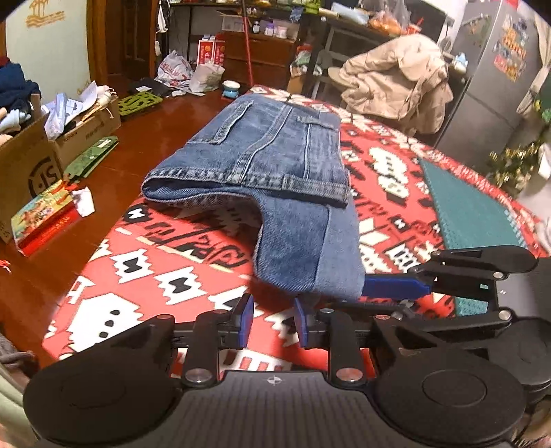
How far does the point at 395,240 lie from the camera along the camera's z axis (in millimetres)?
242

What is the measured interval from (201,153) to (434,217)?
288mm

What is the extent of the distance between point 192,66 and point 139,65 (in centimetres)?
46.9

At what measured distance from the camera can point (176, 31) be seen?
1.418m

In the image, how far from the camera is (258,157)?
0.224 metres

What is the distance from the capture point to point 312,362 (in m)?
0.154

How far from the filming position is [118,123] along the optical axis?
1.083 meters

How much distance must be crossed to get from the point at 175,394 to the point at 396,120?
3.558 feet

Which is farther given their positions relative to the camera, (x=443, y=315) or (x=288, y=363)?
(x=443, y=315)

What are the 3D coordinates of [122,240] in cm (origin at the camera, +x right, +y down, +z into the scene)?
(-12.3, 0.1, 18.0)

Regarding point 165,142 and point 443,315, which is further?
point 165,142

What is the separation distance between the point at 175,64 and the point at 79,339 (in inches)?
79.10

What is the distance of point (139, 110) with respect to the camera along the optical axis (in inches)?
46.62

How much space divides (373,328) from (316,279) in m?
0.066

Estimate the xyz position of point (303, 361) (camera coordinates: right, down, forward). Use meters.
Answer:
(0.019, 0.080, 0.154)

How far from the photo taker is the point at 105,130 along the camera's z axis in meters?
1.003

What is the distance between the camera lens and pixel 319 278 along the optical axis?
0.152 metres

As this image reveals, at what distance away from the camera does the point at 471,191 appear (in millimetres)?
372

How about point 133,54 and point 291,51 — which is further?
point 133,54

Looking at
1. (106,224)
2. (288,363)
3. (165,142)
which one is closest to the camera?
(288,363)

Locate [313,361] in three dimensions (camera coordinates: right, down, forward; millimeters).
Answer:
(26, 81, 155)

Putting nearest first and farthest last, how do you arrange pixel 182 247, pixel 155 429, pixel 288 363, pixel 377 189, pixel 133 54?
pixel 155 429 → pixel 288 363 → pixel 182 247 → pixel 377 189 → pixel 133 54

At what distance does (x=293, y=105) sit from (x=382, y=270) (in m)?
0.248
